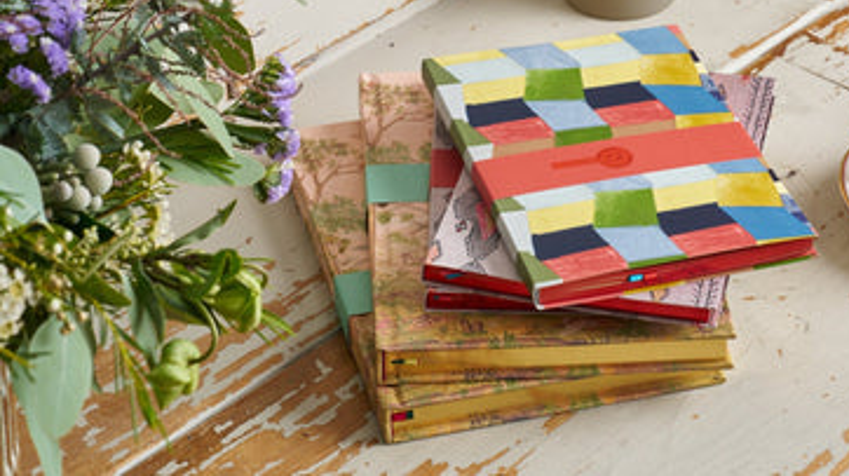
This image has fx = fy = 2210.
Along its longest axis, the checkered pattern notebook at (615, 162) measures 23 cm.
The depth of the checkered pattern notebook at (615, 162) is 119 cm.
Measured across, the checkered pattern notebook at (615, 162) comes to 16 cm.
